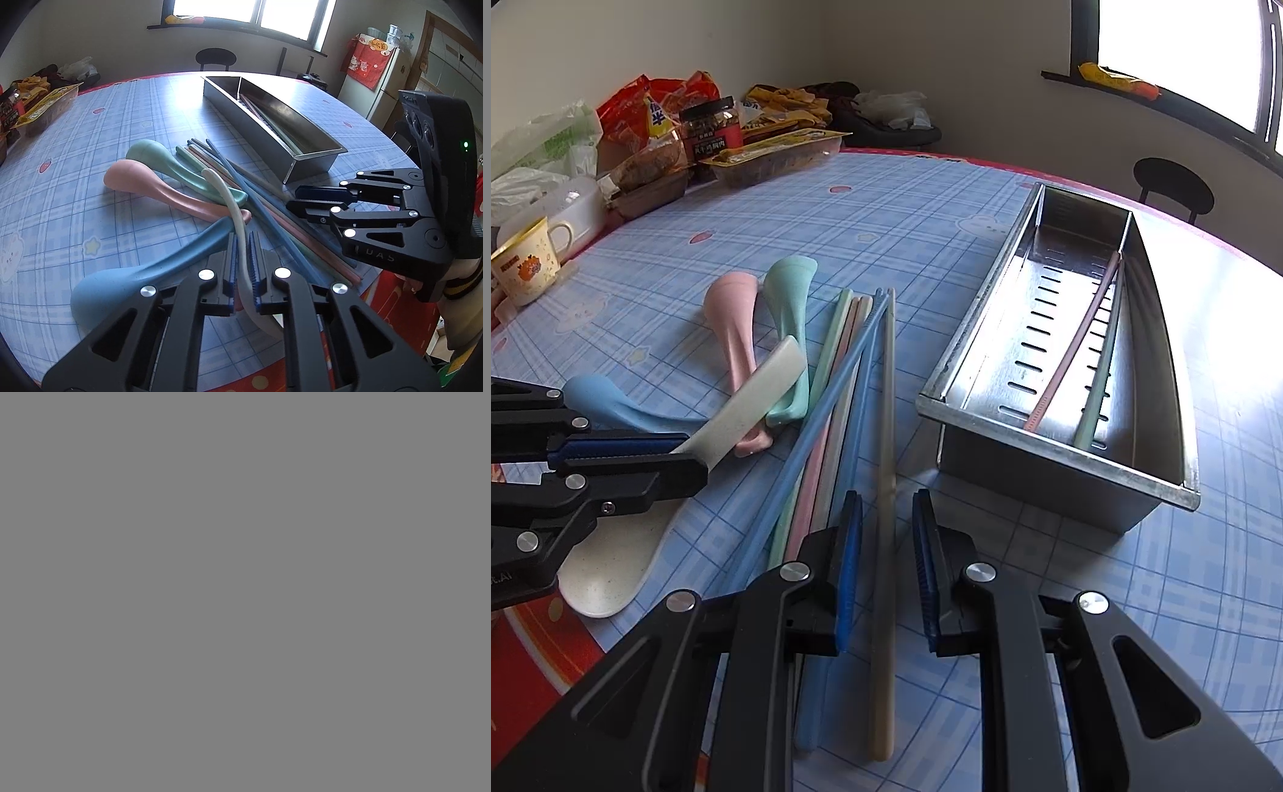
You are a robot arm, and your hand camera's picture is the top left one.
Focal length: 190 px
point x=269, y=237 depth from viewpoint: 0.15 m
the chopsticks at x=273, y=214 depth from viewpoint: 0.16 m
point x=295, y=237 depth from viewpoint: 0.15 m
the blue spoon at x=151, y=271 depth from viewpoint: 0.11 m
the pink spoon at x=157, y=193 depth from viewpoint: 0.15 m
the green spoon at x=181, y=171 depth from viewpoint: 0.17 m
